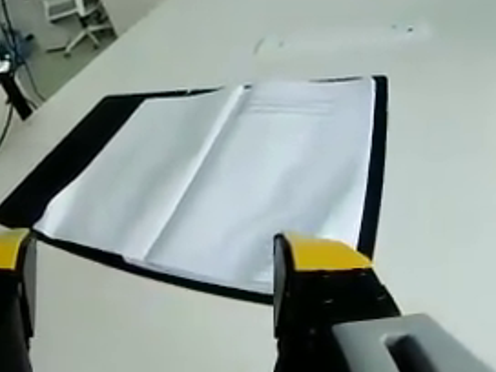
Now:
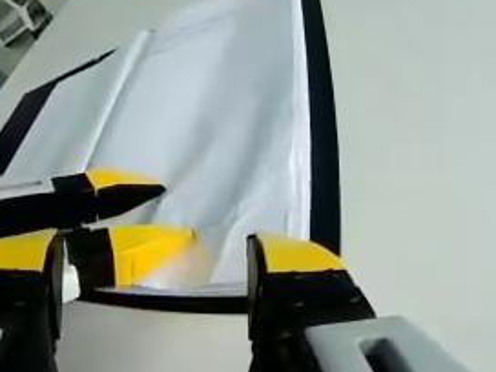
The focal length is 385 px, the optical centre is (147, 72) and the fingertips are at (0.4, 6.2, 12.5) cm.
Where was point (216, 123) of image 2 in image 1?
[295, 188]
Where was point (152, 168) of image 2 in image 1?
[246, 209]
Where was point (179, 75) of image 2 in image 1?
[274, 139]
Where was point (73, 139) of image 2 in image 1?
[170, 162]
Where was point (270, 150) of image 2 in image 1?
[334, 221]
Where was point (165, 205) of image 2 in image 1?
[245, 237]
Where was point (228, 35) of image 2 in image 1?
[317, 120]
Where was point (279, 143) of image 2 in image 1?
[336, 219]
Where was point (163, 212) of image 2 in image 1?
[242, 241]
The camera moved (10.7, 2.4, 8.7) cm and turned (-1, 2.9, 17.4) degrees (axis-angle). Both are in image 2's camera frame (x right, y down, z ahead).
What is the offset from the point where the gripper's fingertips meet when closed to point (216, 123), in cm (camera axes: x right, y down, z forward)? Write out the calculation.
Same point in image 1: (295, 188)
Lens distortion: too large to triangulate
Estimated depth ≈ 25.3 cm
Right of the camera = (x - centre x) * depth / focal length = (216 - 147) * 25.3 / 385 = 4.5 cm
Down from the camera = (y - centre y) * depth / focal length = (123 - 72) * 25.3 / 385 = 3.4 cm
From the fingertips = (right, down, depth) - fingertips = (4.5, 3.4, 25.3) - (0.4, 6.2, 12.5) = (4.1, -2.8, 12.8) cm
Between the fingers? no
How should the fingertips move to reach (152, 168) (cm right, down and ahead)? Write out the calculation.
Same point in image 1: (246, 209)
Lens distortion: too large to triangulate
Estimated depth ≈ 25.9 cm
Right of the camera ≈ 0.4 cm
Down from the camera ≈ 6.6 cm
From the fingertips = (right, down, depth) - fingertips = (0.4, 6.6, 25.9) - (0.4, 6.2, 12.5) = (0.0, 0.4, 13.4) cm
Between the fingers? no
